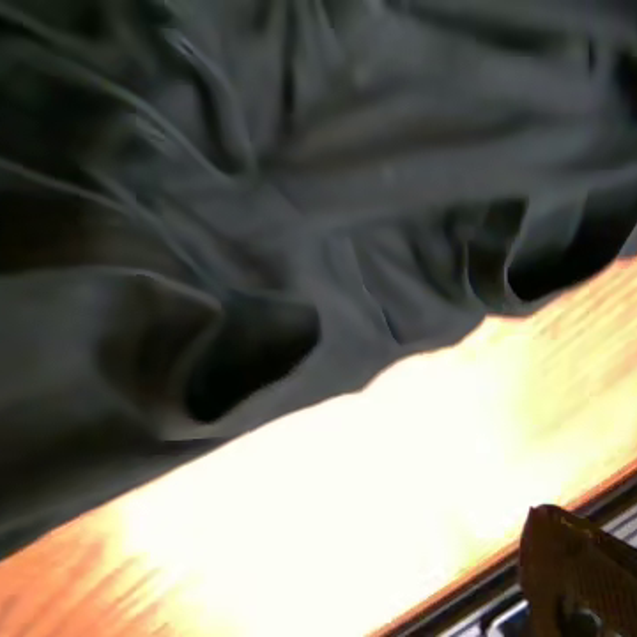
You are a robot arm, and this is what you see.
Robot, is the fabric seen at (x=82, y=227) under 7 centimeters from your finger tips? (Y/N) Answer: N
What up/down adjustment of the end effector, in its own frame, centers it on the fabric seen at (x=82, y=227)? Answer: 2.0 centimeters up
